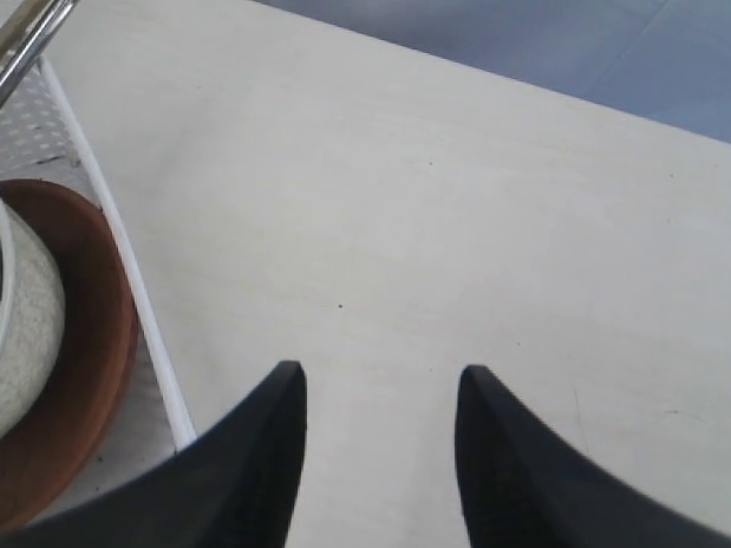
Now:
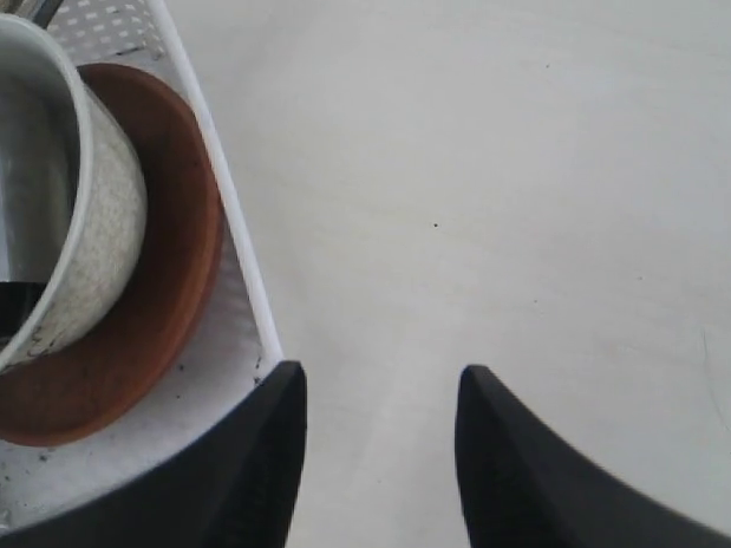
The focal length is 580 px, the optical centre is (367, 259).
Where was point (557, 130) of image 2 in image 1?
[441, 217]
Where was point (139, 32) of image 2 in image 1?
[59, 144]
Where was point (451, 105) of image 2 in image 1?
[349, 199]
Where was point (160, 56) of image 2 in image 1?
[79, 163]
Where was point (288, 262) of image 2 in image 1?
[204, 349]
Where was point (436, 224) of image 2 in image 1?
[340, 306]
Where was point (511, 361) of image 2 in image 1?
[413, 427]
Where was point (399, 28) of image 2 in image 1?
[300, 134]
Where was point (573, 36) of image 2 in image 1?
[449, 137]
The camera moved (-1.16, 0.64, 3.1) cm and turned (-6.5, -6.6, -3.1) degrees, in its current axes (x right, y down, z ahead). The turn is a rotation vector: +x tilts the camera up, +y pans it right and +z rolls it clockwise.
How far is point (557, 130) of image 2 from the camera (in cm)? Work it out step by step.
Match in image 1: (441, 217)
Lens distortion: small
Without the rotation = (441, 217) rotated by (6.5, 6.6, 3.1) degrees = (516, 154)
Shift in x = 516 - 557 = -41 px
Pixels from centre = 516 - 367 = 149 px
Depth = (focal length * move right - pixels from centre * move ahead) / shift = (580 * (-1.16) - 149 * 3.1) / (-41) = (-672.8 - 461.9) / (-41) = -1134.7 / (-41) = 27.7 cm
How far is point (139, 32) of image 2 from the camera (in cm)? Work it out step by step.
Match in image 1: (59, 144)
Lens distortion: small
Without the rotation = (59, 144) rotated by (6.5, 6.6, 3.1) degrees = (140, 67)
Shift in y = 67 - 32 = 35 px
Pixels from centre = 67 - 259 = -192 px
Depth = (focal length * move down - pixels from centre * move ahead) / shift = (580 * 0.64 - (-192) * 3.1) / 35 = (371.2 - (-595.2)) / 35 = 966.4 / 35 = 27.6 cm
